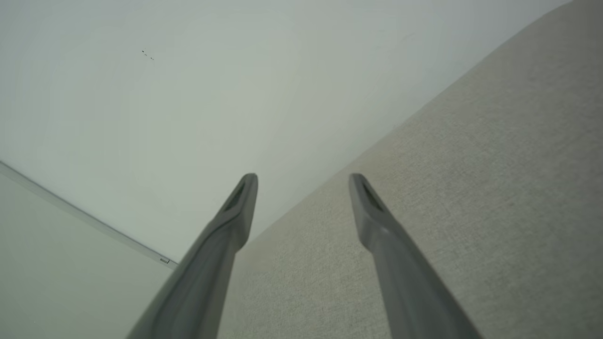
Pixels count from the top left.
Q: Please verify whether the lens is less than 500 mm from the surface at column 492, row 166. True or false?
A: true
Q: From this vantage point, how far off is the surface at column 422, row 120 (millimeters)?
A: 368 mm
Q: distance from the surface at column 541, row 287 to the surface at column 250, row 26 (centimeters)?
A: 62.3 cm
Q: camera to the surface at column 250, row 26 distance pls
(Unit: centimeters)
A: 52.4 cm
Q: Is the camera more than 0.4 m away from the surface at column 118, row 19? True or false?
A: true
